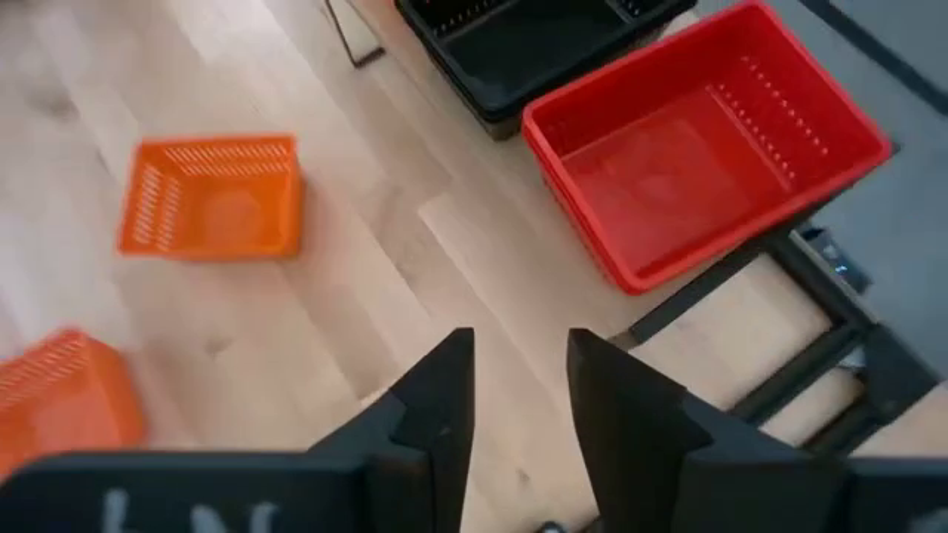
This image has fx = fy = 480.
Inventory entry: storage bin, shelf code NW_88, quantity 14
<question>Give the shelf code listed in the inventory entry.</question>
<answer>NW_88</answer>
<question>What is the current distance between the fingertips and the red basket seen at <696, 148>? Reply in plain English.</question>
<answer>Roughly 26.2 cm.</answer>
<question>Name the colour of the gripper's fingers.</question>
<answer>The gripper's fingers are black.</answer>
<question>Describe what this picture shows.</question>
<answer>A dark two-fingered gripper is held above a light wooden surface with several plastic baskets on it.</answer>
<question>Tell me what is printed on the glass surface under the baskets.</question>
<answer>The surface is wood, not glass.</answer>
